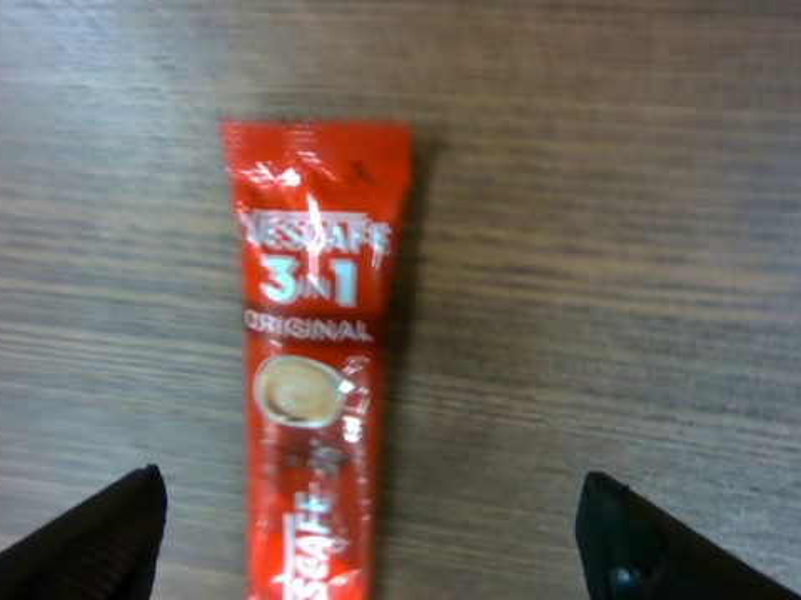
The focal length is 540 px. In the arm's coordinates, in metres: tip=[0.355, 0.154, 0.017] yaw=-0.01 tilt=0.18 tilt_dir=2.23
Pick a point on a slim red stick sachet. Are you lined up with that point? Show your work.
Slim red stick sachet: at (317, 174)
Going straight down, the gripper lands at: (381, 435)
Error right in the image ~ -0.013 m
Error up in the image ~ 0.054 m
Image right, in the arm's axes = (cos(yaw), sin(yaw)) = (cos(-0.01), sin(-0.01)) = (1.000, -0.010)
Image up, in the arm's axes = (-sin(yaw), cos(yaw)) = (0.010, 1.000)
Move = error right * image right + error up * image up = -0.013 * (1.000, -0.010) + 0.054 * (0.010, 1.000) = (-0.012, 0.054) m
New position = tip + move = (0.355, 0.154) + (-0.012, 0.054) = (0.343, 0.208) m
Length of the move = sqrt((-0.012)**2 + 0.054**2) = 0.055 m
Lined up (within 0.02 m)? 0.055 >= 0.02, so no
